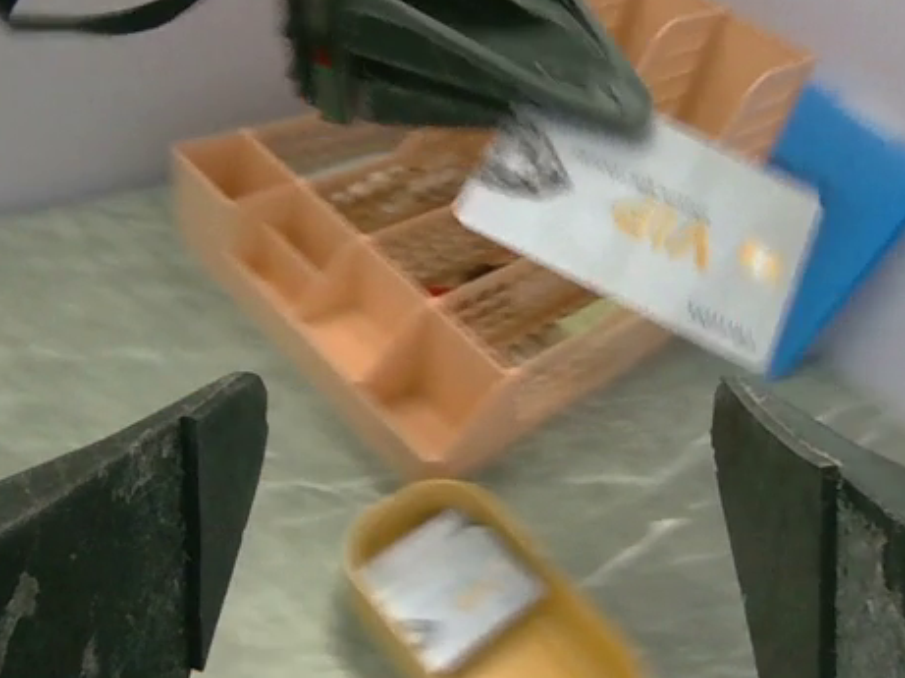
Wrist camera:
How far off is the pale VIP card seen at 658,219 from the hand's fingertips? Roughly is fine. Answer: about 9 cm
